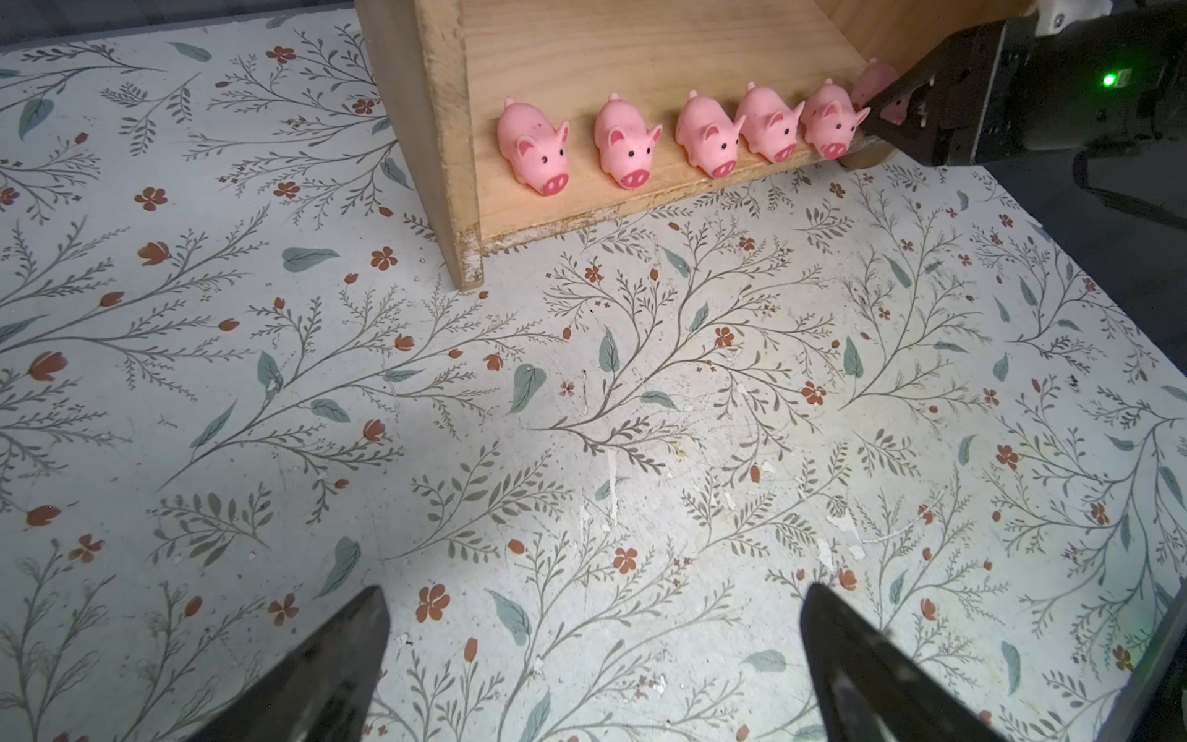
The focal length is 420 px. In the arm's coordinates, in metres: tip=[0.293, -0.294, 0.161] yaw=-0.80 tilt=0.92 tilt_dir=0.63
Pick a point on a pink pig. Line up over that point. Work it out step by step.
Pink pig: at (529, 140)
Spot straight below the gripper: (542, 594)
Offset right in the image ≈ -0.023 m
Offset up in the image ≈ 0.199 m
Image right, in the arm's axes = (cos(yaw), sin(yaw)) = (cos(-0.80), sin(-0.80)) = (0.697, -0.717)
Image up, in the arm's axes = (-sin(yaw), cos(yaw)) = (0.717, 0.697)
Move = offset right × image right + offset up × image up = -0.023 × (0.697, -0.717) + 0.199 × (0.717, 0.697) = (0.127, 0.155) m
Goal = tip + move = (0.293, -0.294) + (0.127, 0.155) = (0.420, -0.139) m
Length of the move = √(0.127² + 0.155²) = 0.200 m
Lined up before moving (within 0.02 m)? 0.200 ≥ 0.02, so no
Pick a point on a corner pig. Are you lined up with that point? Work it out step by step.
Corner pig: at (624, 140)
Spot straight below the gripper: (542, 594)
Offset right in the image ≈ 0.029 m
Offset up in the image ≈ 0.215 m
Image right, in the arm's axes = (cos(yaw), sin(yaw)) = (cos(-0.80), sin(-0.80)) = (0.697, -0.717)
Image up, in the arm's axes = (-sin(yaw), cos(yaw)) = (0.717, 0.697)
Move = offset right × image right + offset up × image up = 0.029 × (0.697, -0.717) + 0.215 × (0.717, 0.697) = (0.174, 0.129) m
Goal = tip + move = (0.293, -0.294) + (0.174, 0.129) = (0.467, -0.165) m
Length of the move = √(0.174² + 0.129²) = 0.217 m
Lined up (within 0.02 m)? 0.217 ≥ 0.02, so no
